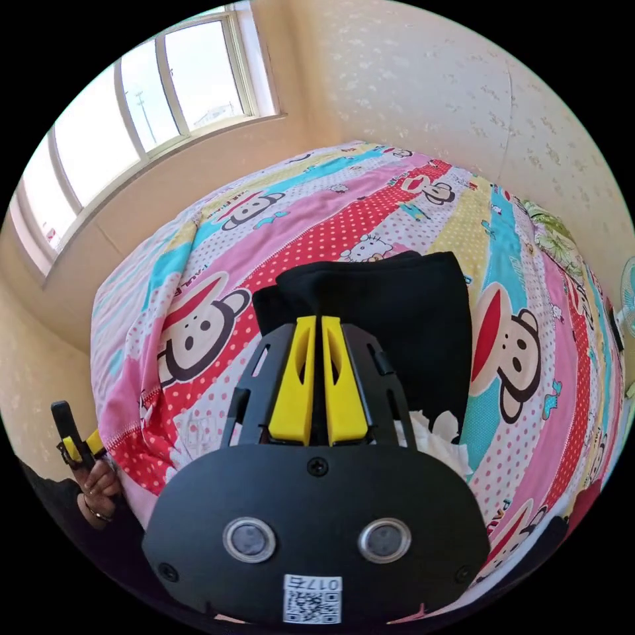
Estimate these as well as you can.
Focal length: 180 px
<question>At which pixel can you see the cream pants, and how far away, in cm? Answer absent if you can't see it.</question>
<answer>absent</answer>
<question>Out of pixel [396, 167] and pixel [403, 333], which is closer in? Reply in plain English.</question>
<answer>Pixel [403, 333] is in front.</answer>
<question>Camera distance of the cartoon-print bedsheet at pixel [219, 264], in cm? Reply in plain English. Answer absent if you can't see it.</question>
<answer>It's about 27.6 centimetres away.</answer>
